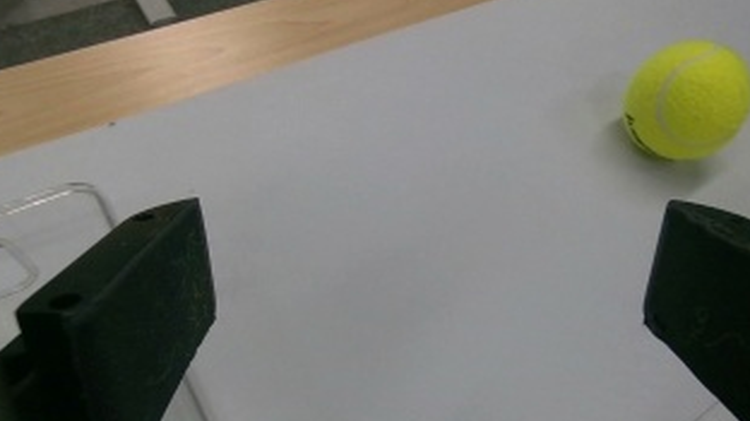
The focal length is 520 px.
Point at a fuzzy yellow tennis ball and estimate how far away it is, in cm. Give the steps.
Location: (688, 102)
Edges: (688, 42), (688, 157)
Apparent span = 157 - 42 = 115 px
Real span ≈ 6.3 cm
Distance = focal length × real span / apparent span = 520 × 6.3 / 115 = 28.5 cm
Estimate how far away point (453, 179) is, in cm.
29.5
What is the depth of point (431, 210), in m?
0.282
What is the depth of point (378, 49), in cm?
35.2
